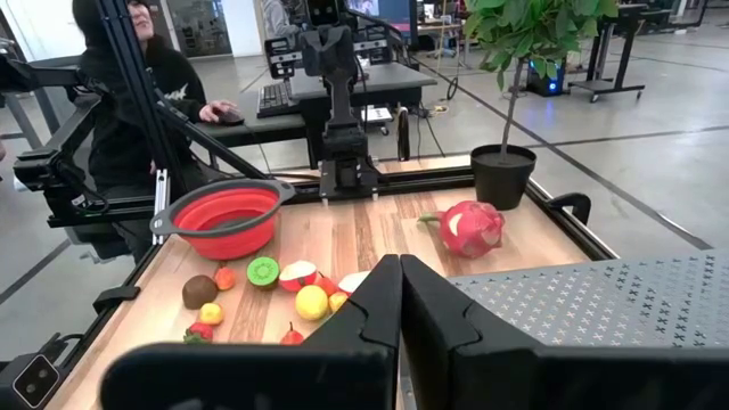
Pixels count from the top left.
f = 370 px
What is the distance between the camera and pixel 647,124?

Around 338.6 centimetres.

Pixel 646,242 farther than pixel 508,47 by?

Around 137.6 centimetres.

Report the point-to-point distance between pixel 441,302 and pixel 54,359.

Around 55.2 centimetres.

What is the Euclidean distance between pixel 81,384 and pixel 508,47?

Around 70.5 centimetres.

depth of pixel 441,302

Around 7.3 centimetres.

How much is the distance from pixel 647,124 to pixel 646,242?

Around 208.7 centimetres.

